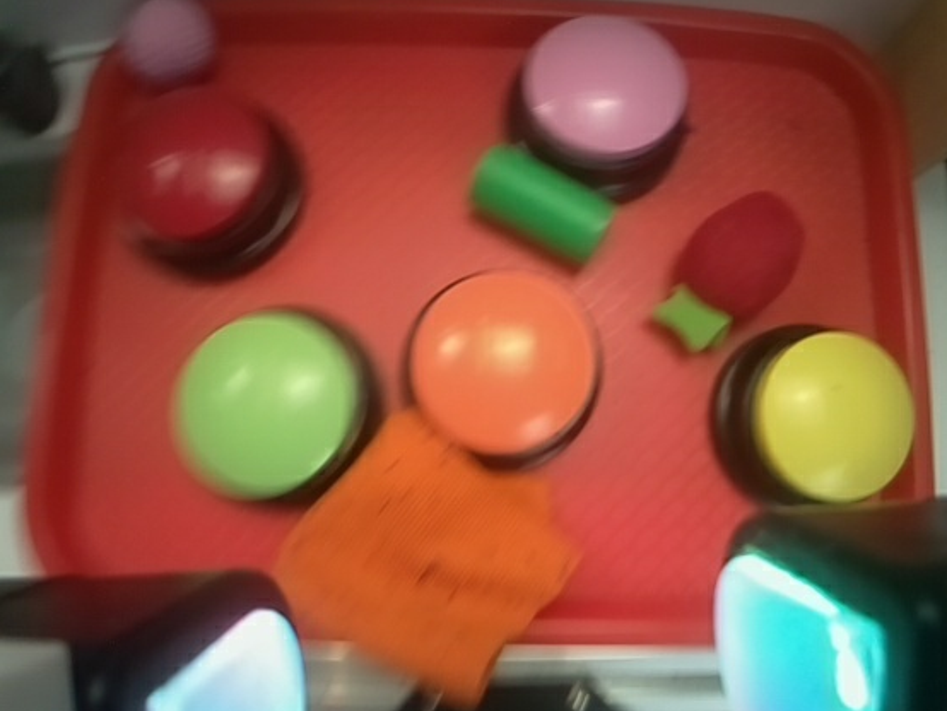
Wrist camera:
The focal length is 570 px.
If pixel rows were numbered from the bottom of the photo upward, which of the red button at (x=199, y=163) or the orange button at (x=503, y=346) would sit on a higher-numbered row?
the red button
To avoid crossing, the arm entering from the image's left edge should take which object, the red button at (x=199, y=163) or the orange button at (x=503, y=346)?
the red button
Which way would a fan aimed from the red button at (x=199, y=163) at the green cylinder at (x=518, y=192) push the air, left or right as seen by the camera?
right
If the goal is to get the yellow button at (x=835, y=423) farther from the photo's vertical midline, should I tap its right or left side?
left
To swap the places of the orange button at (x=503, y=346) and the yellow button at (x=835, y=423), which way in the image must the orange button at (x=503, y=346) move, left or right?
right
